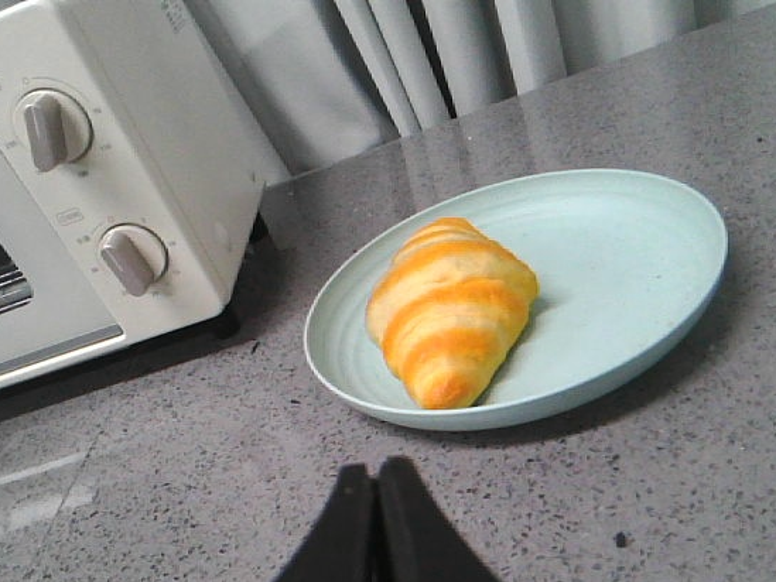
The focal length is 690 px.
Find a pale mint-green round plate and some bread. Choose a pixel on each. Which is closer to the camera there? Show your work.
Pale mint-green round plate: pixel (625, 247), depth ≈ 34.8 cm
Bread: pixel (453, 297), depth ≈ 30.0 cm
Depths: 30.0 < 34.8
Closer: bread
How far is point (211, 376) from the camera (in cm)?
40.0
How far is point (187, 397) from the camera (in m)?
0.390
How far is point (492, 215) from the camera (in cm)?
41.3
